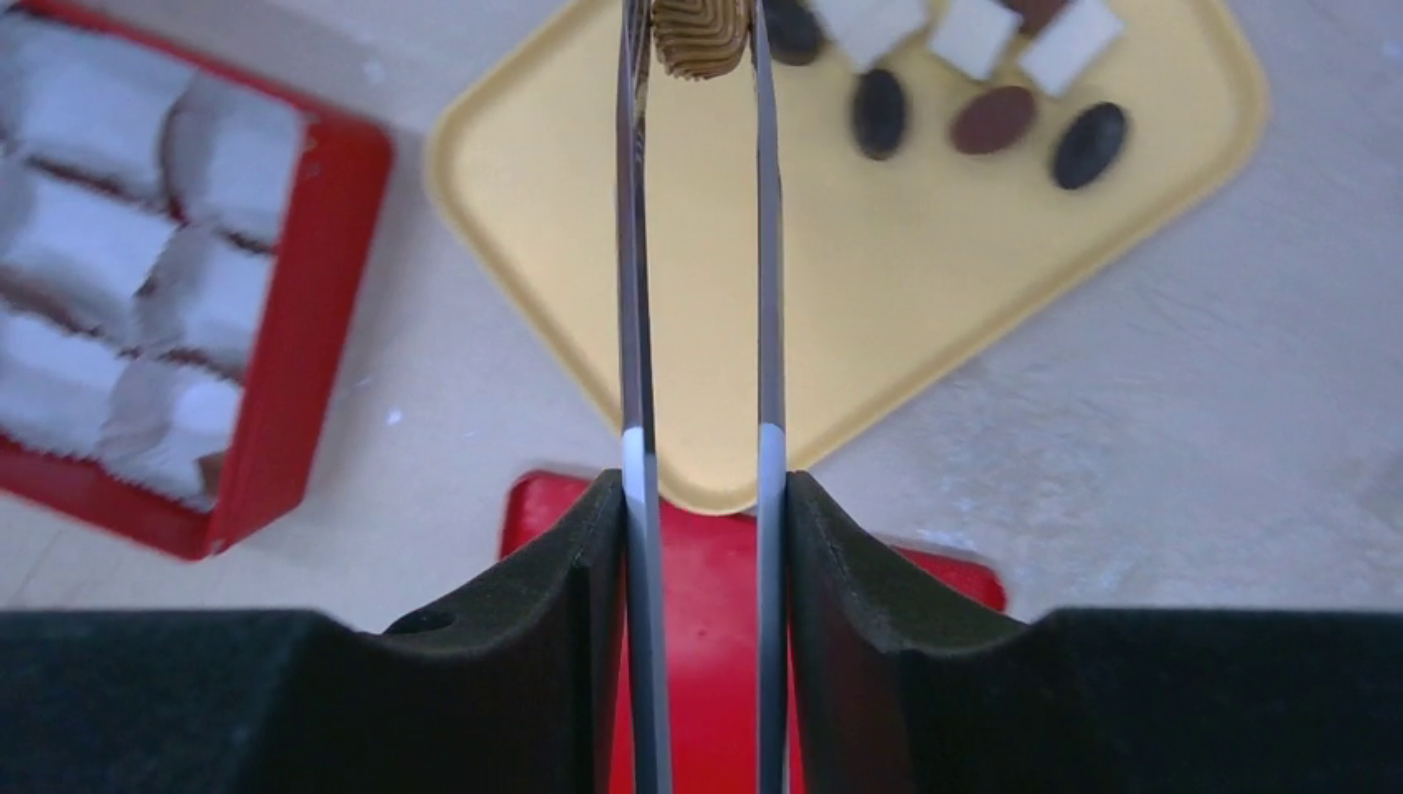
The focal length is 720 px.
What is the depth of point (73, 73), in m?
0.299
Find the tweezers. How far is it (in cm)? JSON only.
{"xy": [636, 447], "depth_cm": 13.5}
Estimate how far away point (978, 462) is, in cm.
34.2
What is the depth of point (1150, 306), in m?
0.322
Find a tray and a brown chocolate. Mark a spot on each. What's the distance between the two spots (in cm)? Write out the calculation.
Tray: pixel (937, 239), depth ≈ 31.7 cm
Brown chocolate: pixel (991, 124), depth ≈ 29.0 cm
Offset in the image plane ≈ 4.3 cm
Depth offset = 31.7 − 29.0 = 2.7 cm
Straight-line distance = √(offset in the image plane² + depth offset²) = √(4.3² + 2.7²) = 5.1 cm
